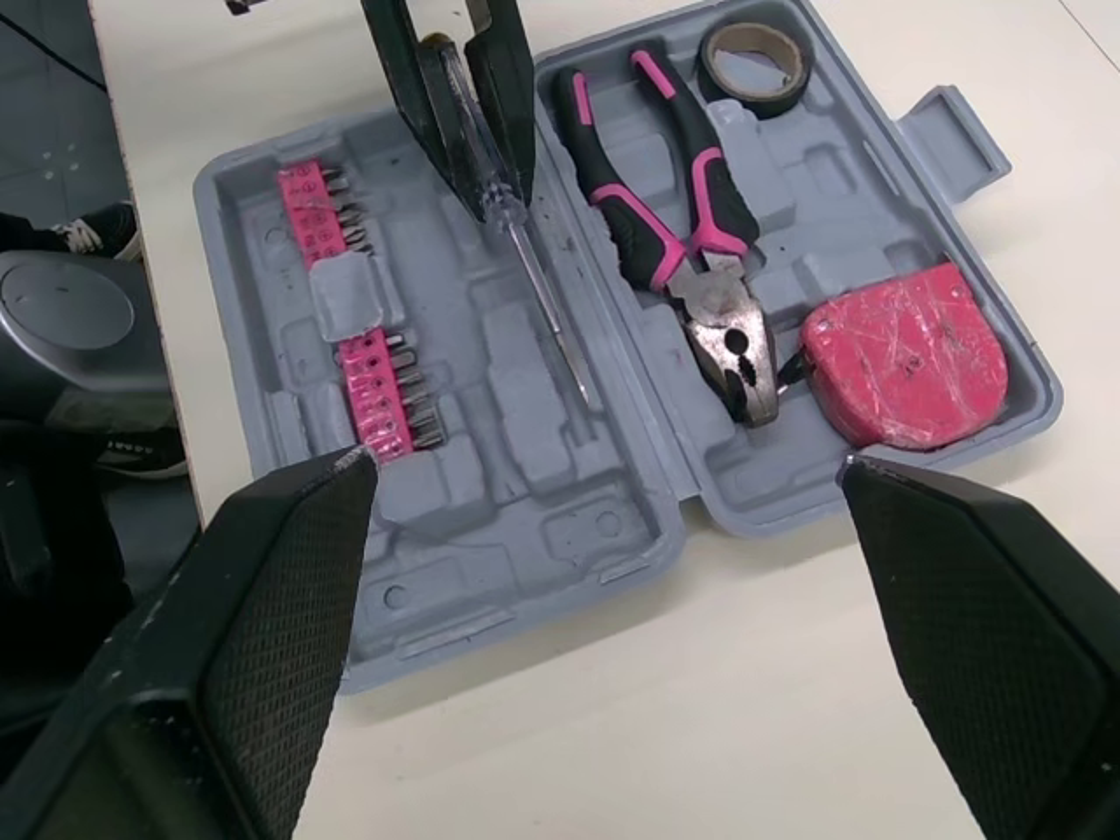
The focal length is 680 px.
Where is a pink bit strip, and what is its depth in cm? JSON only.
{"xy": [373, 396], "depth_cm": 21.8}
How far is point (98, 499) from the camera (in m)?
0.321
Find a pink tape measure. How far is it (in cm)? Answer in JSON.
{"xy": [902, 361], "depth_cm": 21.0}
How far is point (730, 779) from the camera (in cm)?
19.6
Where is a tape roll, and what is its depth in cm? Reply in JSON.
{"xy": [756, 62], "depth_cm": 26.2}
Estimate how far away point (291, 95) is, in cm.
28.2
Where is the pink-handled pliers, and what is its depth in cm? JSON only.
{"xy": [721, 202], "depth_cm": 23.0}
